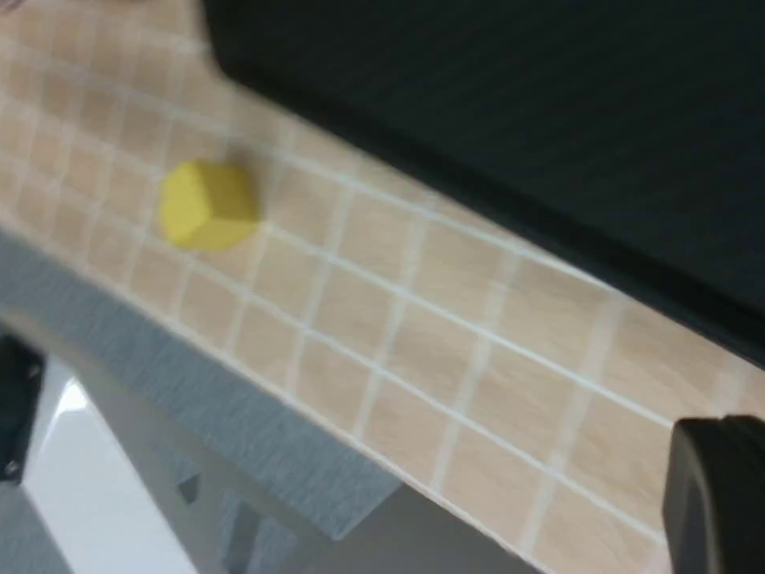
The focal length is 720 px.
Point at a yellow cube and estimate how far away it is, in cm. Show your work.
Position in the image: (207, 204)
Edges: (205, 251), (213, 160)
Apparent size = √((213 - 205)² + (251 - 160)²) = 91 px
Physical size ≈ 4.8 cm
Distance from the camera = focal length × physical size / apparent size = 720 × 4.8 / 91 = 38.0 cm
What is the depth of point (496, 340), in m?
0.305
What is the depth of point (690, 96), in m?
0.261
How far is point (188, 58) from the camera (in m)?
0.400
